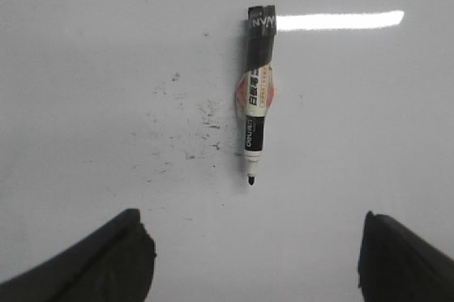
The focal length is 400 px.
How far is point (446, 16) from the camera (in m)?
0.31
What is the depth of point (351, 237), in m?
0.36
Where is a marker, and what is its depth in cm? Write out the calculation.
Location: (258, 93)
Opposite edges: (250, 184), (259, 7)
Apparent size = √((259 - 250)² + (184 - 7)²) = 177 px
True size ≈ 13.8 cm
Depth = focal length × true size / apparent size = 400 × 13.8 / 177 = 31.2 cm
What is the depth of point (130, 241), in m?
0.10
